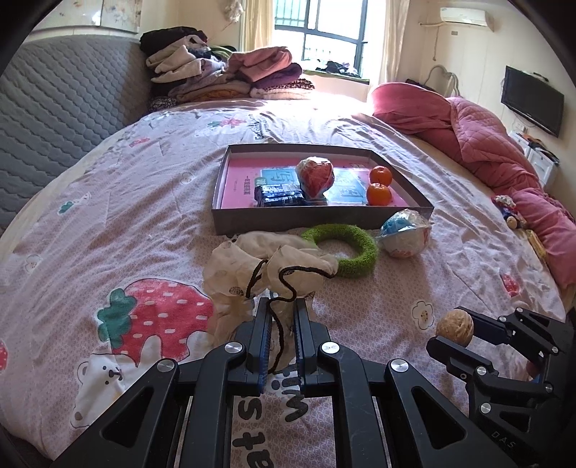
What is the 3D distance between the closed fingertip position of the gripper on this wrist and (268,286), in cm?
2.7

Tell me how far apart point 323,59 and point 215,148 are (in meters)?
3.245

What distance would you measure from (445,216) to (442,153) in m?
0.580

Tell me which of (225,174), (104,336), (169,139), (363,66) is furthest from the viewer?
(363,66)

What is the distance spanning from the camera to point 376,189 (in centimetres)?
28.3

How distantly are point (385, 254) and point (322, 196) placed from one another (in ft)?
0.400

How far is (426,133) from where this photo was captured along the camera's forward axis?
27.10 inches

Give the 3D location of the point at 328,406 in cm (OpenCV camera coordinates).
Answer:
(3.0, 10.9, 12.1)

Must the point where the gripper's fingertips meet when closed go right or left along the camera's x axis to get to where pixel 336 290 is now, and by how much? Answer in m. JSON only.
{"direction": "right", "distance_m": 0.045}

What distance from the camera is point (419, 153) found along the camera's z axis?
1.650 ft

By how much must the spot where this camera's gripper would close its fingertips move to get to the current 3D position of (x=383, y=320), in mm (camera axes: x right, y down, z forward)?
(86, 29, 41)

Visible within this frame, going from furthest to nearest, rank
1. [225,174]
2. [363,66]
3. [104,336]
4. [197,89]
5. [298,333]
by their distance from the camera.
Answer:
1. [363,66]
2. [197,89]
3. [225,174]
4. [104,336]
5. [298,333]

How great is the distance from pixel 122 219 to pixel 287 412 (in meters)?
0.291

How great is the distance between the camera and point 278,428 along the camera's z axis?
0.109m

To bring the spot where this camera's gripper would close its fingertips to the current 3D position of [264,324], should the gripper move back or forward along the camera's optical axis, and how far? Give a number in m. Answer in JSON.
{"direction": "back", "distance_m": 0.036}

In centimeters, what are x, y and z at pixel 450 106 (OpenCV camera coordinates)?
(72.4, -61.4, 61.8)

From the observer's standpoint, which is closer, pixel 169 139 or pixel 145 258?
pixel 145 258

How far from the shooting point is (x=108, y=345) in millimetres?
127

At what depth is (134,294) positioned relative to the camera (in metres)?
0.164

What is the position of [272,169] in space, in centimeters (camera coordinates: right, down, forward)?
(-2.1, -13.2, 36.5)

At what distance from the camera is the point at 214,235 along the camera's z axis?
0.239 metres

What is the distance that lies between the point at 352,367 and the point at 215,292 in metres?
0.078

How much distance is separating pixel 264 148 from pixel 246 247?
0.325 meters

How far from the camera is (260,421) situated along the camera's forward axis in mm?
112

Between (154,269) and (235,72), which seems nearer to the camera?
(154,269)

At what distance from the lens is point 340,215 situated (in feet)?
0.801

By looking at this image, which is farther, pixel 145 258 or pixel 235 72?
pixel 235 72
